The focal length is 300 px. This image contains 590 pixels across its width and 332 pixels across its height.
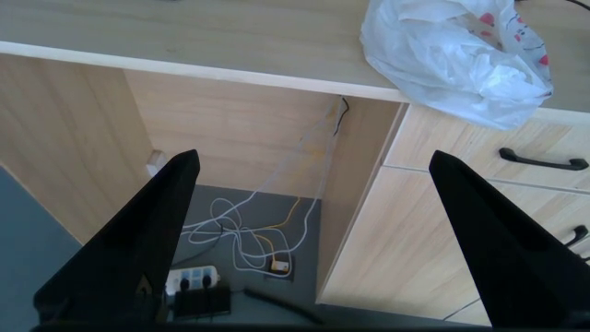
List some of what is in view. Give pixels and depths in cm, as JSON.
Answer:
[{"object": "grey floor", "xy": [295, 231], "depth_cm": 128.5}]

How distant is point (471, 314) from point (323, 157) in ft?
2.418

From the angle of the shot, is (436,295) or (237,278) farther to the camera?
(237,278)

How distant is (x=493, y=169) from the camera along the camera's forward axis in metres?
0.491

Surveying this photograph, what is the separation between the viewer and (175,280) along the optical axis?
3.656ft

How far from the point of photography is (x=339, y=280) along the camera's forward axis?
0.900 metres

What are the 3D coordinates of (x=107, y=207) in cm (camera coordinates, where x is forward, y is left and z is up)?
(100.3, 60.9, -12.2)

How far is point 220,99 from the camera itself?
3.337 ft

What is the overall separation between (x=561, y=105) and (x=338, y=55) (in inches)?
12.00

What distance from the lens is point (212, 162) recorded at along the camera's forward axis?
126.2 cm

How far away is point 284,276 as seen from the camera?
117.5 cm

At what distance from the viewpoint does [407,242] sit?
2.256 feet

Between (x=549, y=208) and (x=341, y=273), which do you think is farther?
(x=341, y=273)

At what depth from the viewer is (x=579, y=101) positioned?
408 millimetres

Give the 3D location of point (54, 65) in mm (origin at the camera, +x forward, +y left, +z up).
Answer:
(716, 559, 248)

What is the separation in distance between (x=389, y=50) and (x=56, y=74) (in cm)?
77.0

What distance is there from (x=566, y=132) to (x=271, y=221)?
3.402 ft

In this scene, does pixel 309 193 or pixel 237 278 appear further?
pixel 309 193
